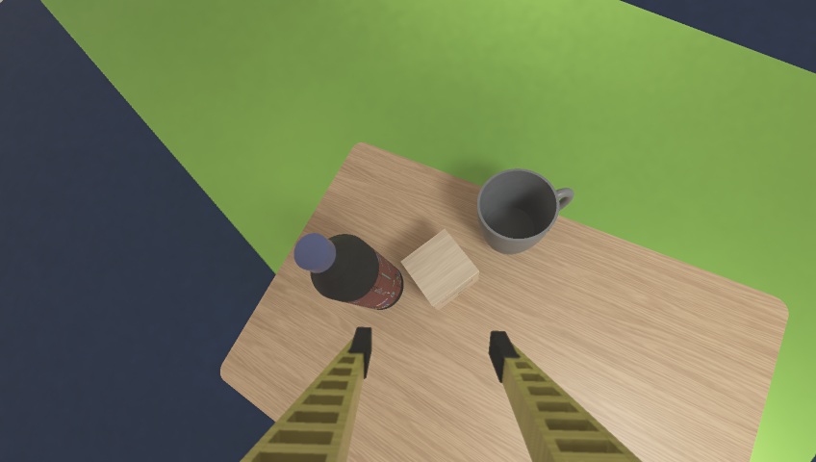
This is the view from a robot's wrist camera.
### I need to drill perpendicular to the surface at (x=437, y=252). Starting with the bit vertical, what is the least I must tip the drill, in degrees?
0

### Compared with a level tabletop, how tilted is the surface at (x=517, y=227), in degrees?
0

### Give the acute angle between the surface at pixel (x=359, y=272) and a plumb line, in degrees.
26

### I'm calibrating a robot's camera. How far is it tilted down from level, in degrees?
69

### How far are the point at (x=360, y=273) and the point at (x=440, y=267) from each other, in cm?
10.8

